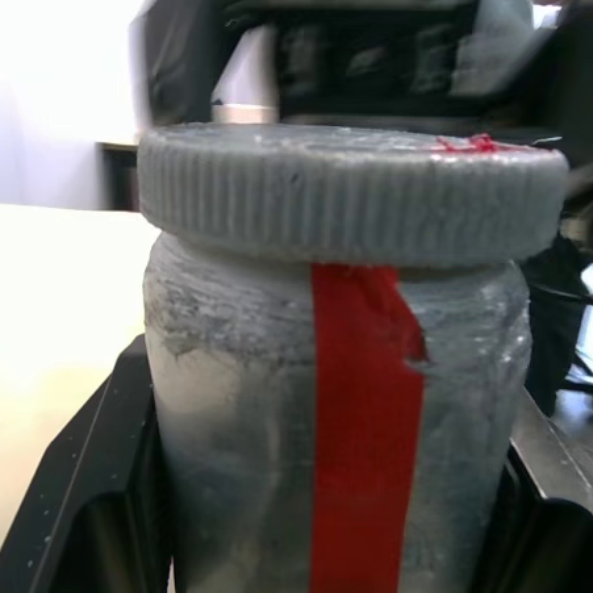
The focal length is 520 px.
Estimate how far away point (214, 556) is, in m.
0.06
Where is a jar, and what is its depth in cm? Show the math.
Location: (242, 370)
Edge pixels: (151, 372), (523, 372)
Apparent size = 523 - 151 = 372 px
True size ≈ 4.4 cm
Depth = focal length × true size / apparent size = 520 × 4.4 / 372 = 6.2 cm
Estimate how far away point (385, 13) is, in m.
0.12
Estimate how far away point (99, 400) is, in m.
0.07
